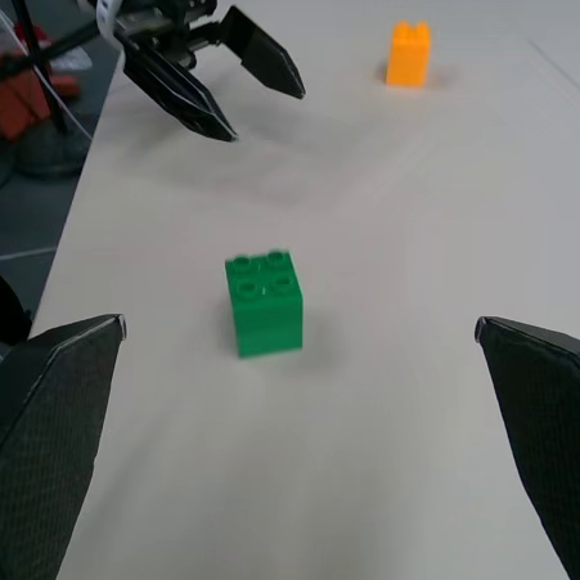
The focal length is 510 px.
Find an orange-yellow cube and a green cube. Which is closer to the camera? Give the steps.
Orange-yellow cube: at (410, 40), depth: about 41.0 cm
Green cube: at (265, 290), depth: about 21.9 cm
Comparison: 21.9 < 41.0
Closer: green cube
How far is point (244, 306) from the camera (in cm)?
21.4
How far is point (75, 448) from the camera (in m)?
0.08
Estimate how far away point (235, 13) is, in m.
0.33
